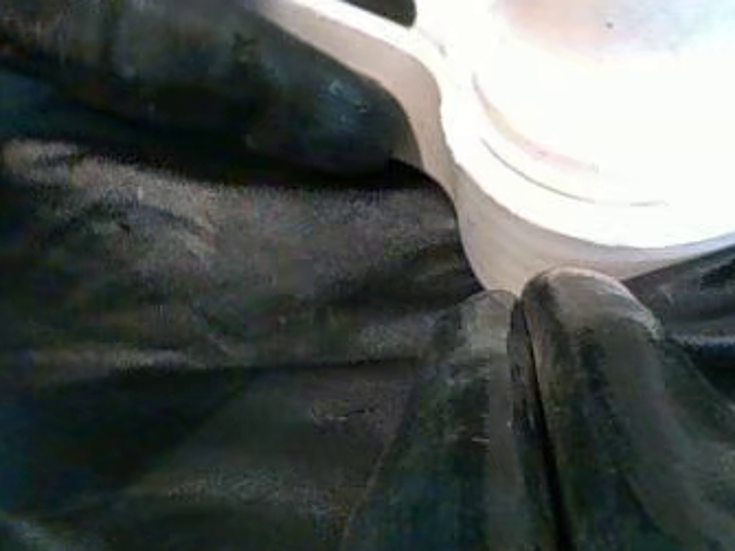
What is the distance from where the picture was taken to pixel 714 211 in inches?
3.65

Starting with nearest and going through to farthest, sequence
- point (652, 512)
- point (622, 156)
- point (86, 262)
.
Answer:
1. point (652, 512)
2. point (622, 156)
3. point (86, 262)

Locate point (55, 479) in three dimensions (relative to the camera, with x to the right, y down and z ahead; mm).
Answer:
(-35, 23, 107)

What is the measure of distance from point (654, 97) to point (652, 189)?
0.016 metres

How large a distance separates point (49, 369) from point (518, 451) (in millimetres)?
78

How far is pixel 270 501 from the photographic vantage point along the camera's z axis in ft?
0.336

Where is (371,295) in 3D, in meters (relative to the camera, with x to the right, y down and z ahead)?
(0.001, 0.003, 0.121)

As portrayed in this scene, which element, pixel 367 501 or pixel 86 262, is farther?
pixel 86 262

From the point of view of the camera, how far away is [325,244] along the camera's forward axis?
12.6cm

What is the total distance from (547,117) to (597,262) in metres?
0.017

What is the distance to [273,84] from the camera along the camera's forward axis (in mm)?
125

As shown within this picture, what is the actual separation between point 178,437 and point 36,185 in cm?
4.9

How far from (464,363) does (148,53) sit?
6.3 cm

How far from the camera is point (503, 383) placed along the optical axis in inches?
2.73

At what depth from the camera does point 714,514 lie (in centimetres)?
5.1

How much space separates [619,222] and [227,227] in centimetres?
6.1

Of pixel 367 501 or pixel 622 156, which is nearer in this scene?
pixel 367 501

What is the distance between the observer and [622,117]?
0.324 feet

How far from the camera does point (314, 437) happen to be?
108 millimetres

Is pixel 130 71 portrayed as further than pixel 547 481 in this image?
Yes

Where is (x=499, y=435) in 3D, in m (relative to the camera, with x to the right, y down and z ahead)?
(0.009, 0.011, 0.063)

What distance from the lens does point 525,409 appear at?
0.219ft

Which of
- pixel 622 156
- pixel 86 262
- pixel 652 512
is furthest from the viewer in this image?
pixel 86 262
